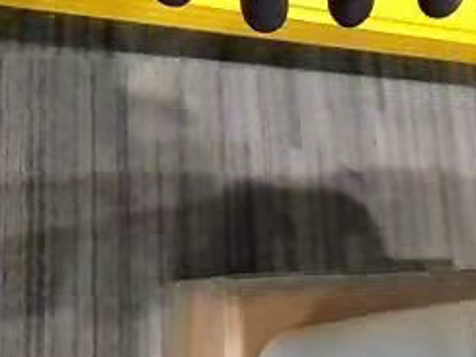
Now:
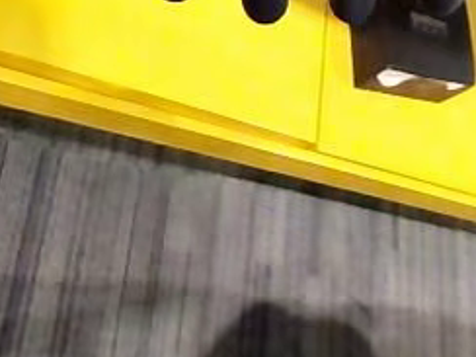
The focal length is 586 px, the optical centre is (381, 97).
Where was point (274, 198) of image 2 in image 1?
[241, 74]
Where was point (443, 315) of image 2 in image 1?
[442, 170]
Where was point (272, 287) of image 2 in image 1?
[252, 165]
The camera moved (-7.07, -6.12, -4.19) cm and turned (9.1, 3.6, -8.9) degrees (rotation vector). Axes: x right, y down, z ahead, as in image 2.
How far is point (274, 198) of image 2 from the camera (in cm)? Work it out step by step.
In image 1: (241, 74)
Lens distortion: small
Corrected for the turn = (241, 74) rotated by (-9.1, -3.6, 8.9) degrees = (199, 143)
Shift in x = 199 - 274 = -75 px
Pixels from centre = 199 - 381 = -182 px
Depth = (focal length * move right - pixels from centre * move ahead) / shift = (586 * (-7.07) - (-182) * (-4.19)) / (-75) = (-4143.02 - 762.58) / (-75) = -4905.6 / (-75) = 65.4 cm
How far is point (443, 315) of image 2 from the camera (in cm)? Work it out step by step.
In image 1: (442, 170)
Lens distortion: small
Corrected for the turn = (442, 170) rotated by (-9.1, -3.6, 8.9) degrees = (387, 272)
Shift in x = 387 - 443 = -56 px
Pixels from centre = 387 - 381 = 6 px
Depth = (focal length * move right - pixels from centre * move ahead) / shift = (586 * (-7.07) - 6 * (-4.19)) / (-56) = (-4143.02 - (-25.14)) / (-56) = -4117.88 / (-56) = 73.5 cm
